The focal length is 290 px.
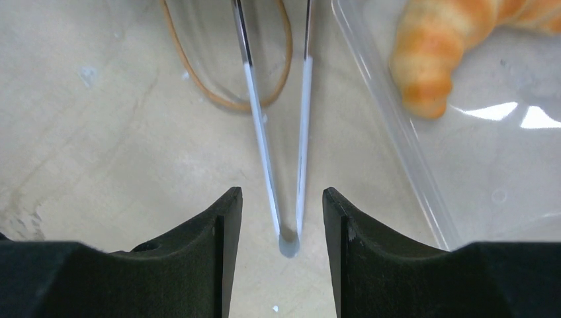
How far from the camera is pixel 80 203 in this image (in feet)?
0.835

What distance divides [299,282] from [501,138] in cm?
19.3

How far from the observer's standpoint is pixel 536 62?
0.196 metres

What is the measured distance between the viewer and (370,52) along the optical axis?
206 millimetres

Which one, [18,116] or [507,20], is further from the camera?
[18,116]

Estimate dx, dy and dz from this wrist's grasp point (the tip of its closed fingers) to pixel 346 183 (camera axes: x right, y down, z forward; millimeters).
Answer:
(49, 0, 75)

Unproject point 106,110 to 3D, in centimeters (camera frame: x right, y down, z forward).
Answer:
(-15.0, -4.3, 23.7)

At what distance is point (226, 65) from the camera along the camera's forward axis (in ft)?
0.721

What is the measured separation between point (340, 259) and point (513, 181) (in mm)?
187

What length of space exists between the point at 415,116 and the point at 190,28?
18.3cm

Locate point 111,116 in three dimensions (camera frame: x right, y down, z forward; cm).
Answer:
(-14.6, -3.8, 23.7)

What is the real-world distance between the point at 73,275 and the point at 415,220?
0.231 meters

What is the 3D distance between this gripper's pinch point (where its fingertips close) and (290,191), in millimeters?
82

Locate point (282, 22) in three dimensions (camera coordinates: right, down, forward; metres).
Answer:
(-0.002, -0.104, 0.210)

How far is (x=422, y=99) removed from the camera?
0.180m

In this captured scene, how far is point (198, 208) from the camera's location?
9.55 inches

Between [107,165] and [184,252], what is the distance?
22.1 centimetres

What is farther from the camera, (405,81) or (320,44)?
(320,44)

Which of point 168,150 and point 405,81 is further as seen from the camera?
point 168,150

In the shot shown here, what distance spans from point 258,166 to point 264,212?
38 mm

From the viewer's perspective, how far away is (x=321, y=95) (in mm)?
216

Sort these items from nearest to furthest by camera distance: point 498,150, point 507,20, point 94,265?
point 94,265 → point 507,20 → point 498,150

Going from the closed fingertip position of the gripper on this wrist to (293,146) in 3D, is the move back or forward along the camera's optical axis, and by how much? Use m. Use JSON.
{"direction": "forward", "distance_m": 0.075}

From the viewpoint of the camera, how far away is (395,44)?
19.3cm

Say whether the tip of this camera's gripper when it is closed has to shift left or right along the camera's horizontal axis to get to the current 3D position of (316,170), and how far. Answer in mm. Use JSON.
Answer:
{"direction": "right", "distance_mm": 26}

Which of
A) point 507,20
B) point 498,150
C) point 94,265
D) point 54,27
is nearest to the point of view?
point 94,265

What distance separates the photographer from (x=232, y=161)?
23.2cm
